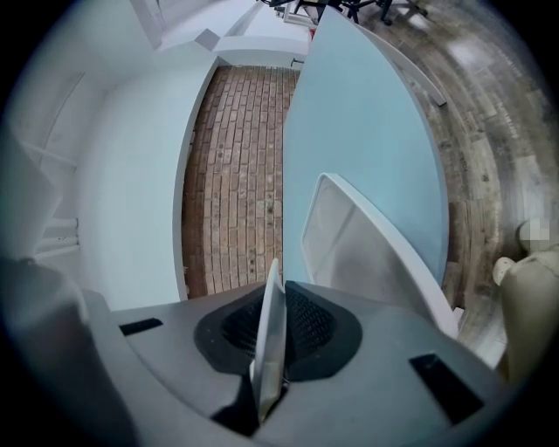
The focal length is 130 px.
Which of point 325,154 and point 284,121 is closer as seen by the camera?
point 325,154

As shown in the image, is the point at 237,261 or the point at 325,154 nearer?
the point at 325,154

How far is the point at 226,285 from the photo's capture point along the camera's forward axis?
0.86 m

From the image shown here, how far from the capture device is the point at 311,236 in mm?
343

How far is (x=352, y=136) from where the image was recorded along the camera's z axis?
0.674 ft

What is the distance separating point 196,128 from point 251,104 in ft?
1.67

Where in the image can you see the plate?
[270, 341]

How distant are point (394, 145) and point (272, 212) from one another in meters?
0.81

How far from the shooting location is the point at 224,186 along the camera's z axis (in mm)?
865

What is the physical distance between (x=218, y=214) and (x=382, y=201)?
0.90 meters

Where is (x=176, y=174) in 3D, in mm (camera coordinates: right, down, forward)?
(-665, -300, 687)

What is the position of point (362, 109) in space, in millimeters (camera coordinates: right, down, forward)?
(141, -194, 166)

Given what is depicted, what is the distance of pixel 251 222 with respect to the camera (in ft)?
2.92

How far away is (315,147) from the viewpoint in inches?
14.47

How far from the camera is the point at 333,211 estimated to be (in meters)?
0.24

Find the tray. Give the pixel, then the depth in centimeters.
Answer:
(367, 253), 15.1 centimeters

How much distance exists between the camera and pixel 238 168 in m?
0.88

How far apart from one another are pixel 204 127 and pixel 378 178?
4.026 ft
